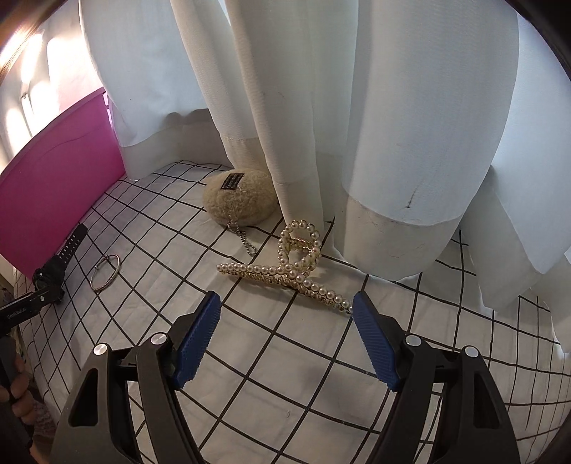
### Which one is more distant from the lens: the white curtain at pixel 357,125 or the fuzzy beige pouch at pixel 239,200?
The fuzzy beige pouch.

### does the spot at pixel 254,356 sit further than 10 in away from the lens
Nope.

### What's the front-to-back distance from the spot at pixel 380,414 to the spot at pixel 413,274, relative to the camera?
2.1 in.

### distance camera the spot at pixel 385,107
2.9 in.

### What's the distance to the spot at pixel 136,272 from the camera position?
7.3 in.

